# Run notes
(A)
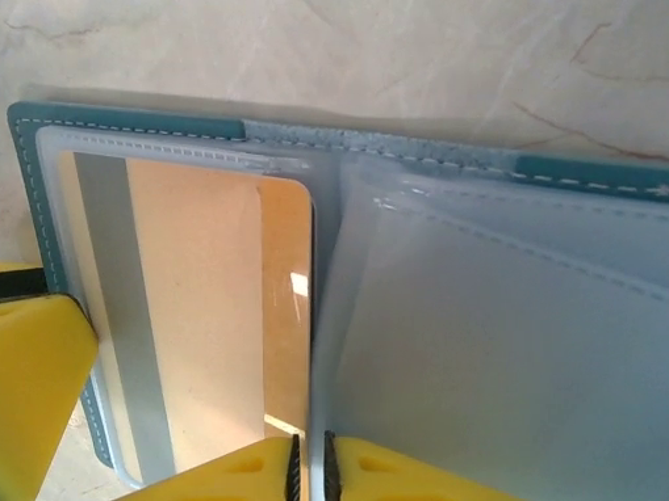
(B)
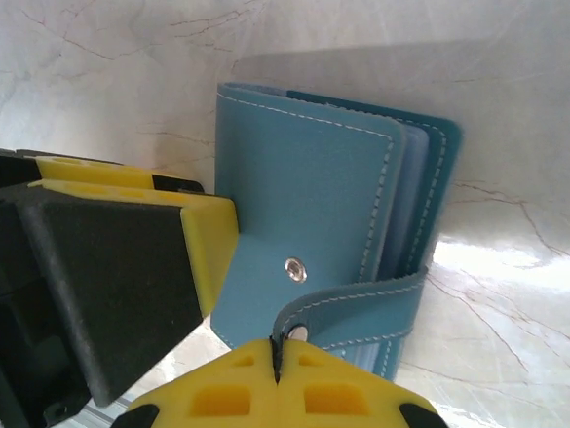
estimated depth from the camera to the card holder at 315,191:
114 mm.
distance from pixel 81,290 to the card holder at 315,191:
67 mm.
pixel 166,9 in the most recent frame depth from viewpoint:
141 mm.
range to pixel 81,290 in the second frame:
88 mm.
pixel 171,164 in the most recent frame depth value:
166 mm.
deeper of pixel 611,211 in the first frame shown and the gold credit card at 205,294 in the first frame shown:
The gold credit card at 205,294 in the first frame shown.
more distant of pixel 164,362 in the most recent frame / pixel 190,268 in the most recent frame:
Pixel 164,362 in the most recent frame.
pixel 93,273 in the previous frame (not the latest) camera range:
109 mm.
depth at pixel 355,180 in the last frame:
106 mm.
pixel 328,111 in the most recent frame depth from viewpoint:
105 mm.
